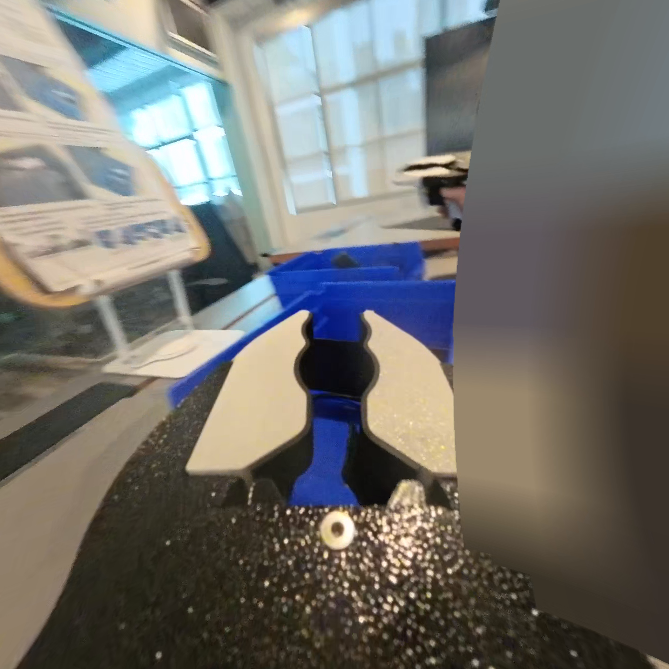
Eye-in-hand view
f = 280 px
Work out how far the spot at (29, 339) is from the camera's viewpoint. (in inches) -> 112.0 inches.
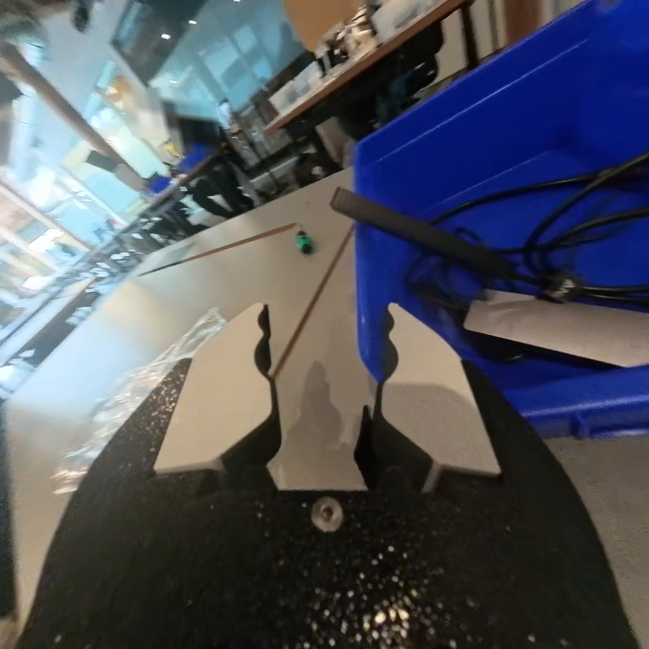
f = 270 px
Work out how far the long black hub at (421, 232) is from the camera's viewpoint. (in inches) -> 6.0 inches.
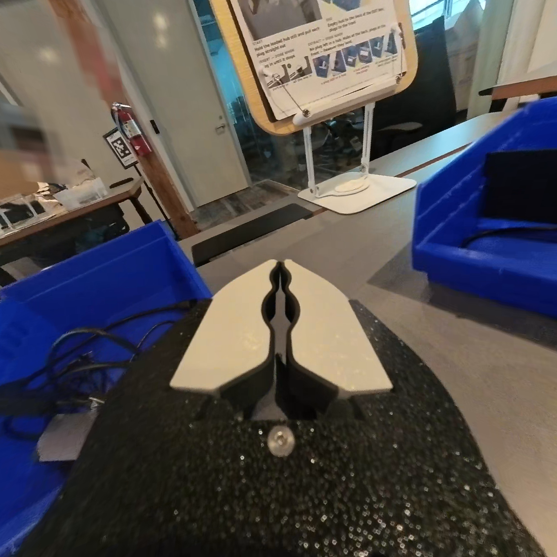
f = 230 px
Work out how far the grey hub at (64, 440) is from the camera's viewpoint. (in inches) -> 7.3 inches.
